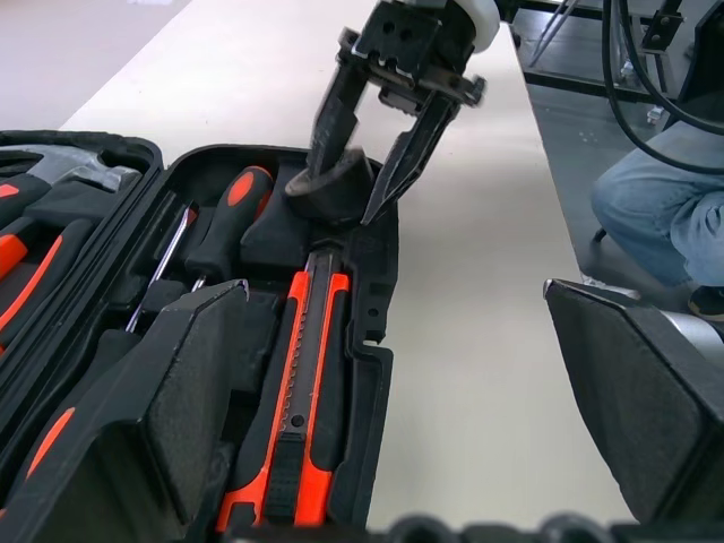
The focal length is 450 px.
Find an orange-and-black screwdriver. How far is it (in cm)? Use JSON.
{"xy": [290, 453], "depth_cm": 16.8}
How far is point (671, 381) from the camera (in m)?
0.063
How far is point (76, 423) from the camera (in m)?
0.057
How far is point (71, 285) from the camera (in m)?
0.207
